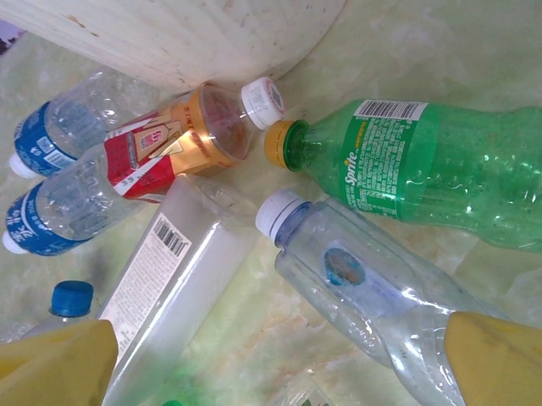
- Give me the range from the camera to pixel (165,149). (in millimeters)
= 214
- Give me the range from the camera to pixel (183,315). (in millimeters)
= 212
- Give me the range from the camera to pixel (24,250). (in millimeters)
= 314
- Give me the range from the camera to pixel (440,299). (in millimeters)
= 144
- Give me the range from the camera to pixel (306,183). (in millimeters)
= 228
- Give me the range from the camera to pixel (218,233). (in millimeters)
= 191
